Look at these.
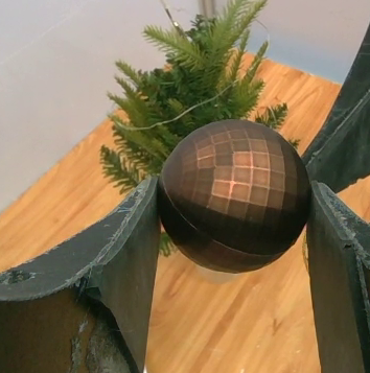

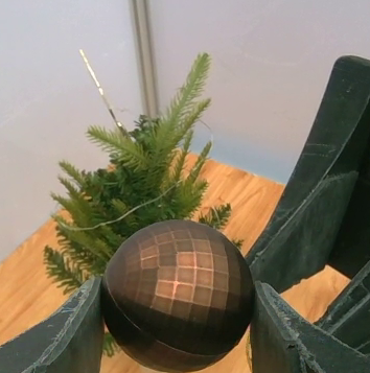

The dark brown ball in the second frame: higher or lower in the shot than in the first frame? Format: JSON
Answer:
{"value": "lower"}
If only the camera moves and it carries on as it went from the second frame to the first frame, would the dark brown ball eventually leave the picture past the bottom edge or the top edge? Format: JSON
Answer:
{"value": "the top edge"}
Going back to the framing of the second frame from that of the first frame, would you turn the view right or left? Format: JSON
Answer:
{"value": "right"}
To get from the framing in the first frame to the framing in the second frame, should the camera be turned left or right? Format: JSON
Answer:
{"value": "right"}
